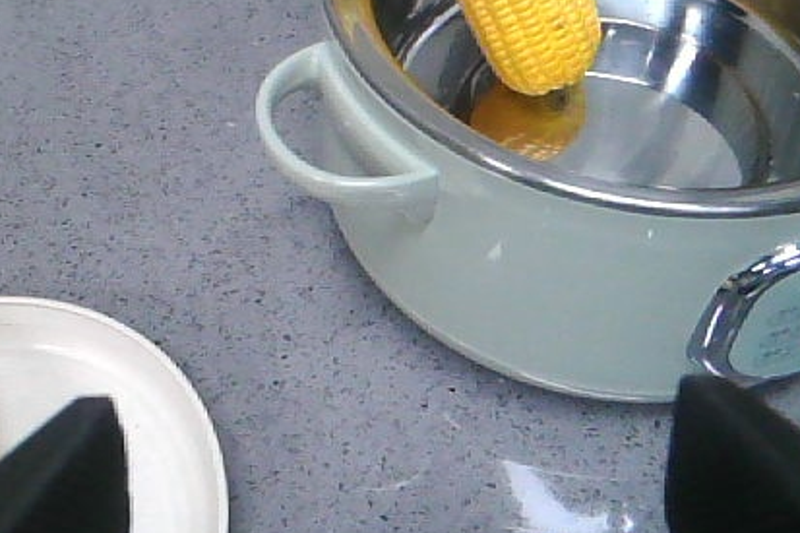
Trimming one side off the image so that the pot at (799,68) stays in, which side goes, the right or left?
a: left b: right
a
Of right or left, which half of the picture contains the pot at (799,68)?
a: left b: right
b
